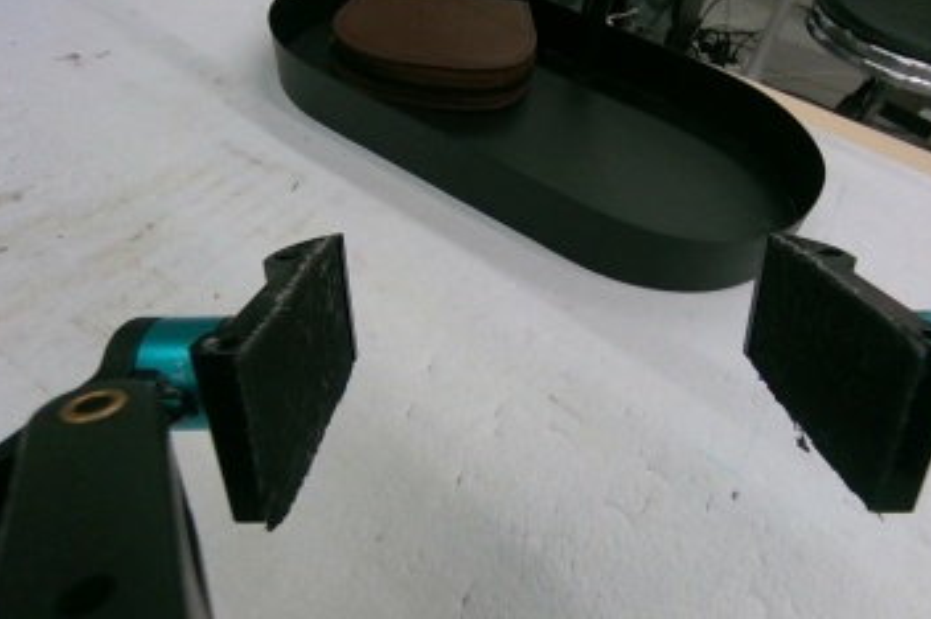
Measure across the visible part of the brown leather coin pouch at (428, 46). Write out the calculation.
True size ~ 10.0 cm
Endpoints: (335, 36), (532, 58)
Apparent size = sqrt((532 - 335)**2 + (58 - 36)**2) = 198 px
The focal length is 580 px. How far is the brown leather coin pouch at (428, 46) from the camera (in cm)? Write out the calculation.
Distance = focal length * true size / apparent size = 580 * 10.0 / 198 = 29.3 cm
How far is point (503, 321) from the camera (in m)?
0.216
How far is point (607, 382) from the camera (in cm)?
20.4
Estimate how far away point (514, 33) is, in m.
0.304
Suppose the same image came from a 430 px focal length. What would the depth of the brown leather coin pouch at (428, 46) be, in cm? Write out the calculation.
Distance = focal length * true size / apparent size = 430 * 10.0 / 198 = 21.7 cm
